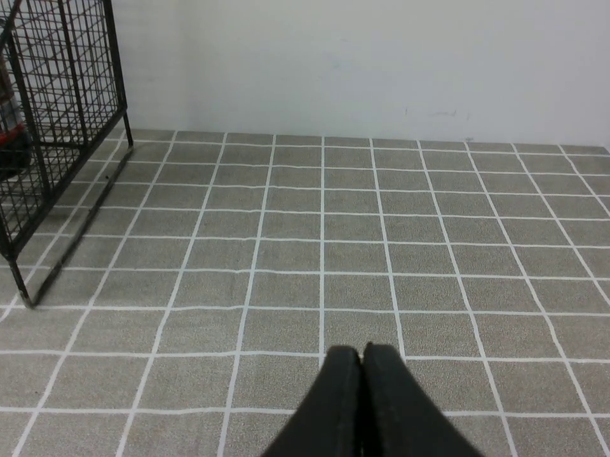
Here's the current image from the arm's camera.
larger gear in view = no
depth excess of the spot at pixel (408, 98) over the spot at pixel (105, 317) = 198 mm
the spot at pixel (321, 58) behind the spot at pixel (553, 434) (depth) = 259 mm
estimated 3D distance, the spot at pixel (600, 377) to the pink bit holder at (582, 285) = no pink bit holder in view
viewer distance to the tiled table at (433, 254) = 421 mm
